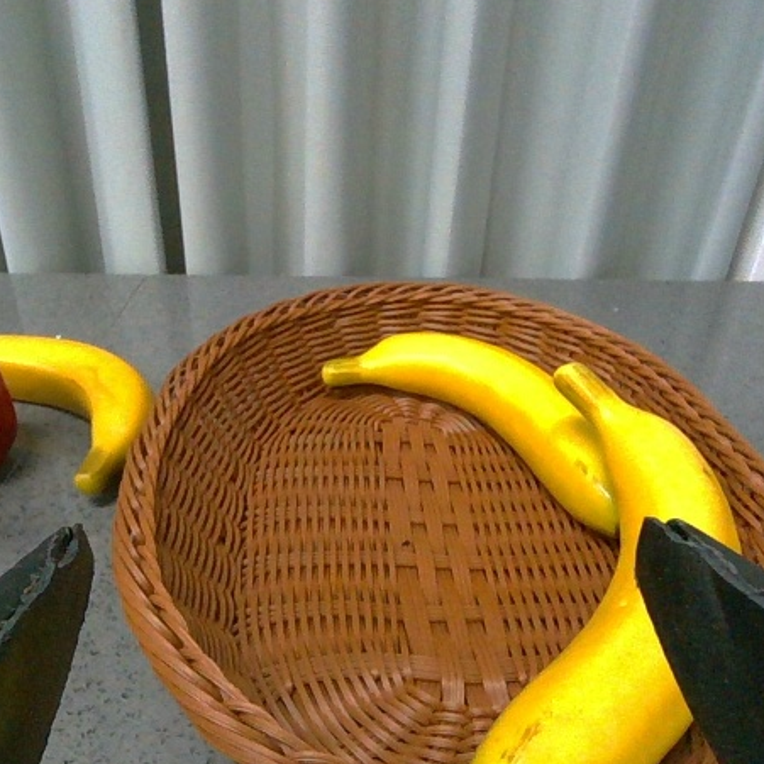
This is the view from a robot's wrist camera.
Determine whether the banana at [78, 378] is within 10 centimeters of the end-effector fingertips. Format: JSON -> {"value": false}
